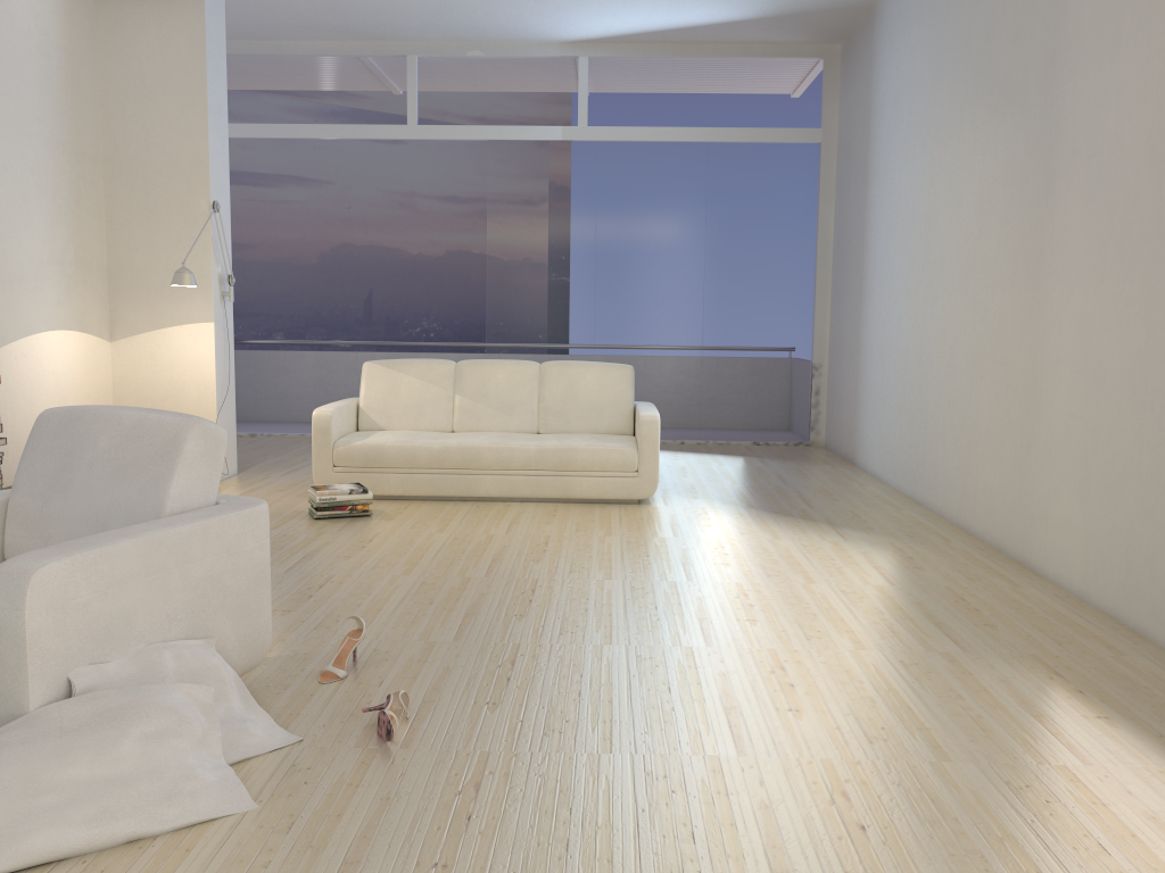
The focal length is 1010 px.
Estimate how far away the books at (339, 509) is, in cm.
583.0
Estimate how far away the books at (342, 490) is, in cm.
581.7
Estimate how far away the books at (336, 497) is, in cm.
582.3
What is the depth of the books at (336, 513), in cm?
583.4
